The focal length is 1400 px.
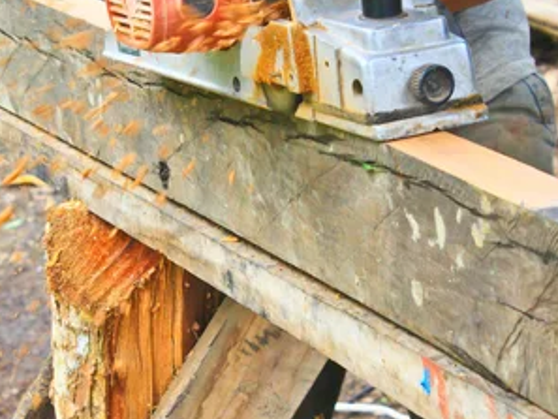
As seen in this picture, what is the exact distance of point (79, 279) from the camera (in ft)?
7.82

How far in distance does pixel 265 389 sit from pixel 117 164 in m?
0.45

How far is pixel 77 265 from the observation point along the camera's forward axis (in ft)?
7.83

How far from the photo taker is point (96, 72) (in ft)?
7.61

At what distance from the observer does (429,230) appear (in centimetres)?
162

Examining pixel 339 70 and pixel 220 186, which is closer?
pixel 339 70

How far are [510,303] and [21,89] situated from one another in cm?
131

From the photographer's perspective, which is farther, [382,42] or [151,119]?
[151,119]

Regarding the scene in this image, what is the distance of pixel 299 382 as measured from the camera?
7.67 ft

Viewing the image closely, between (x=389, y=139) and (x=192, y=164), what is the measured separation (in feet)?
1.83

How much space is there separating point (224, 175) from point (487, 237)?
0.61 m

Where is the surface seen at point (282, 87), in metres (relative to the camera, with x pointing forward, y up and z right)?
(1.75, 0.15, 0.00)

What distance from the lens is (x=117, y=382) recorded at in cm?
243

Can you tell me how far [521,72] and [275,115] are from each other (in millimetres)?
677

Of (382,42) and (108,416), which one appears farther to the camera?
(108,416)

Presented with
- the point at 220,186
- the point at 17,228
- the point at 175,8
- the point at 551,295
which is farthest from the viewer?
the point at 17,228

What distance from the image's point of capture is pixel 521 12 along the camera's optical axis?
251 cm

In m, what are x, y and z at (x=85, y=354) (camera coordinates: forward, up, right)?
(2.44, -0.25, -0.34)

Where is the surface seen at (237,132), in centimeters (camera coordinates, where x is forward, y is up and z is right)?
(198, 11, -6)

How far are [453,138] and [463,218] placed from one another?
14cm

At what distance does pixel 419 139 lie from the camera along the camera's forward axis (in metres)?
1.66

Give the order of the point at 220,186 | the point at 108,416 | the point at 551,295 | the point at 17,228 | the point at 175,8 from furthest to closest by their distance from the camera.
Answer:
1. the point at 17,228
2. the point at 108,416
3. the point at 220,186
4. the point at 175,8
5. the point at 551,295

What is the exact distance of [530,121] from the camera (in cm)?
239
